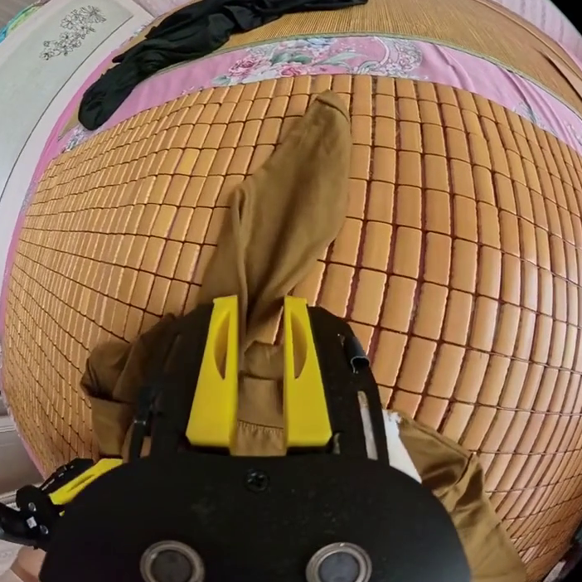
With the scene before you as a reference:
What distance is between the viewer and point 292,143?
218 mm

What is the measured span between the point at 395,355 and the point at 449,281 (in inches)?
3.03

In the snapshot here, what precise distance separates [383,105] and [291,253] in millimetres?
219

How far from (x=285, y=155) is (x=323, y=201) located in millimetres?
69

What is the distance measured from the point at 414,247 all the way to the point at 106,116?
2.274ft

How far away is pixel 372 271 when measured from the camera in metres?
0.19

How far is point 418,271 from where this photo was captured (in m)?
0.18

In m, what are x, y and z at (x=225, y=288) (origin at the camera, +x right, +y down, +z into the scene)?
(-0.057, -0.003, 0.196)

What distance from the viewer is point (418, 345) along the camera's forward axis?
17.3cm

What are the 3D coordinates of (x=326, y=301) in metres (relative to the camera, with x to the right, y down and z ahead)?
(0.030, 0.009, 0.194)

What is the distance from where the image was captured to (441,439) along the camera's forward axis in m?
0.15

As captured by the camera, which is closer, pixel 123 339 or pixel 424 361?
pixel 424 361

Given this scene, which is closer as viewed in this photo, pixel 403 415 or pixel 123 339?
pixel 403 415

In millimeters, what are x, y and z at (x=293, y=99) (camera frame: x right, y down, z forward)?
(12, -243, 240)

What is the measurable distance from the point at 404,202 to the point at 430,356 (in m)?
0.13

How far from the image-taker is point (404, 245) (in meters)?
0.19

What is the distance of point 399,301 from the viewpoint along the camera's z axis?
18.1 centimetres

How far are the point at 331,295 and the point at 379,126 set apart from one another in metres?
0.20

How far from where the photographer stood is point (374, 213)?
0.20 metres

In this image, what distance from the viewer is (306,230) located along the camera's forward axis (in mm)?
197
